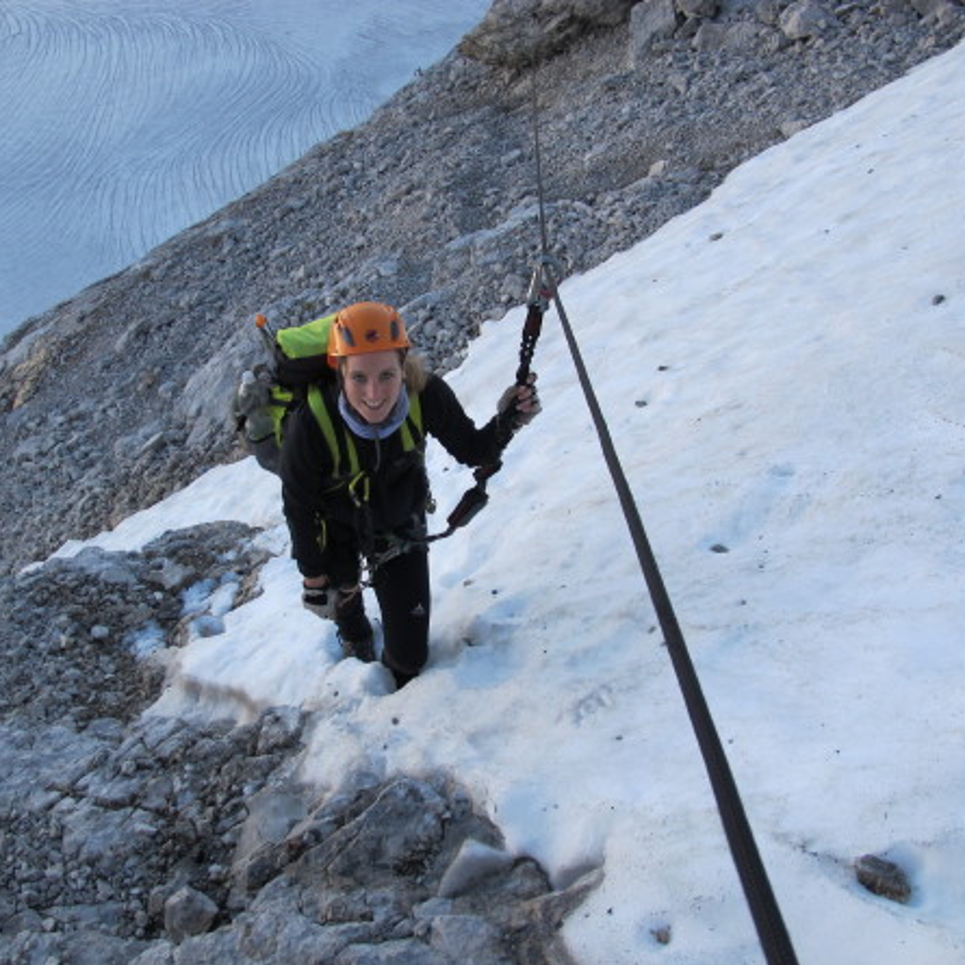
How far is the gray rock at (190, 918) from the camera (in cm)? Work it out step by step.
Edge pixels: (162, 912), (219, 912)
Physical size ≈ 22.0 cm
Size in the image = 219 − 162 = 57 px
Focal length ≈ 920 px
Distance = focal length × physical size ÷ size in the image = 920 × 22.0 ÷ 57 = 355.1 cm
